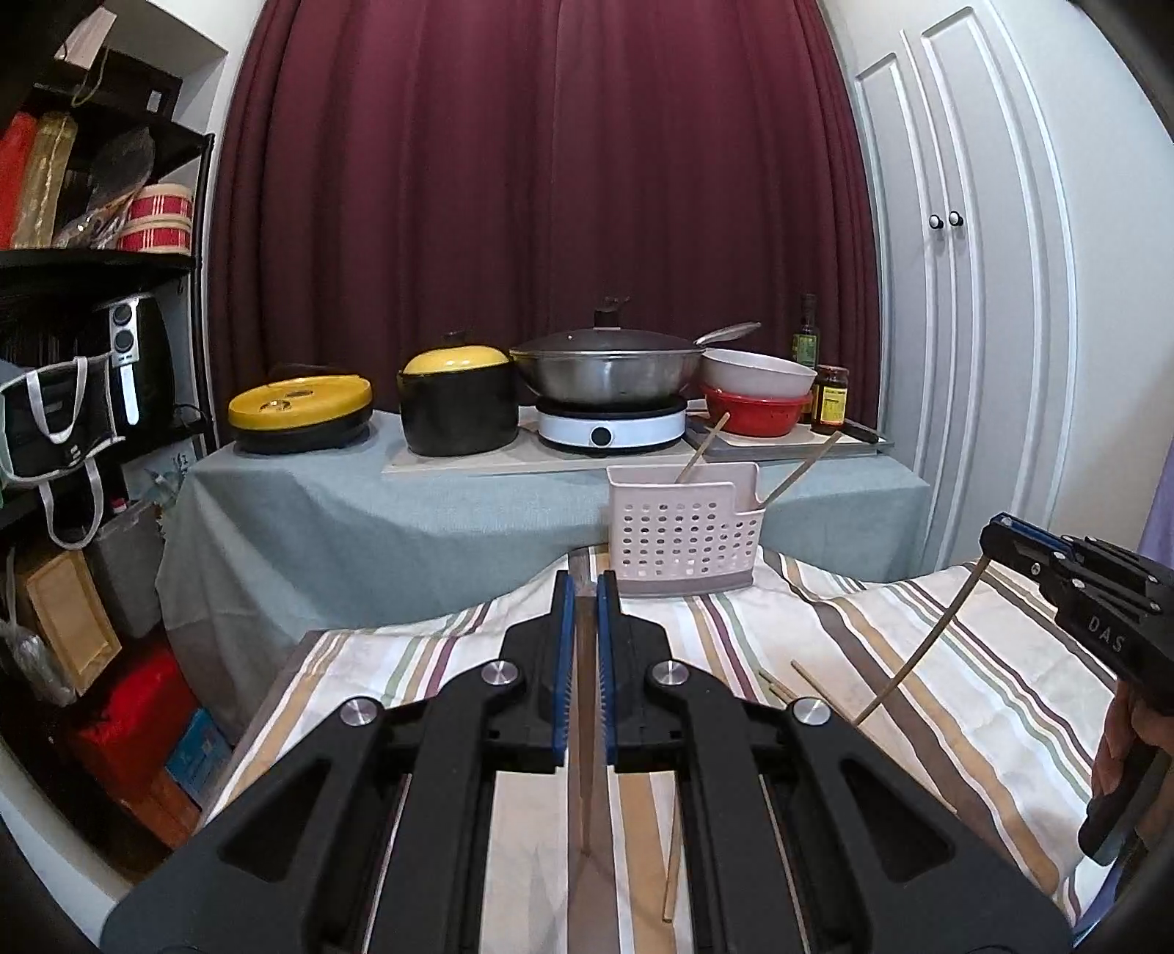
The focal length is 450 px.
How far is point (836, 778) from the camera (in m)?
0.041
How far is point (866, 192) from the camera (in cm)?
81.3
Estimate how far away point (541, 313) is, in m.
1.039
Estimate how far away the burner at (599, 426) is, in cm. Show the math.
Actual span: about 23.5 cm
Edges: (539, 427), (685, 425)
Apparent span = sqrt((685 - 539)^2 + (427 - 425)^2) = 146 px
Depth = focal length * actual span / apparent span = 450 * 23.5 / 146 = 72.4 cm
